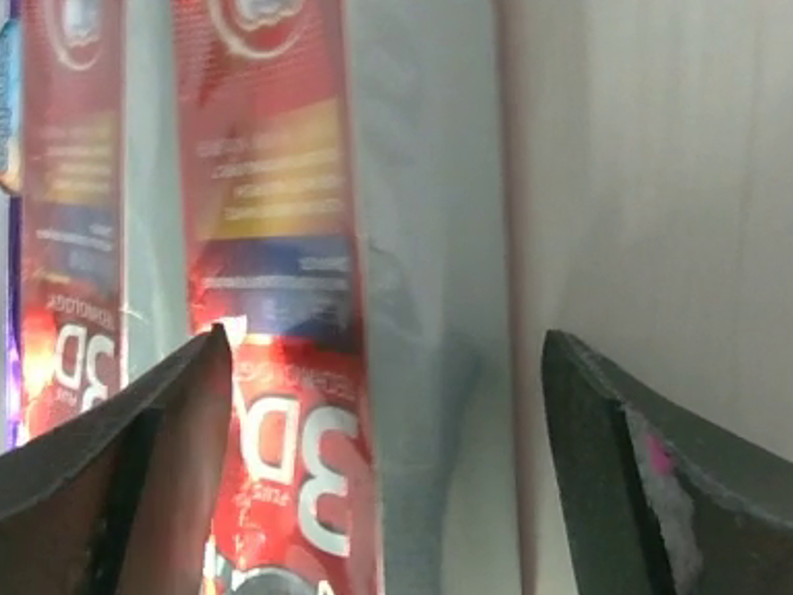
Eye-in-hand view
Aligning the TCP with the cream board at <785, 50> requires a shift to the right.
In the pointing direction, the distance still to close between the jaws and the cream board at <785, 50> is 2.2 centimeters.
